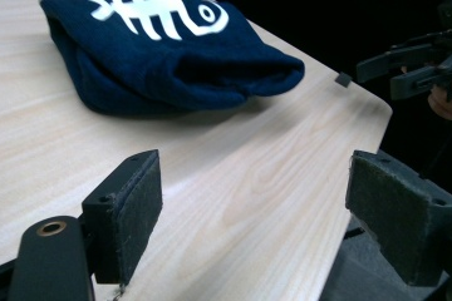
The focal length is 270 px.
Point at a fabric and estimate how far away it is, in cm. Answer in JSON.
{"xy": [161, 55], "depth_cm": 19.0}
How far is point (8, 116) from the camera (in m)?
0.17
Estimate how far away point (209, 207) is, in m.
0.17
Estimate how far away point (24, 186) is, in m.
0.15
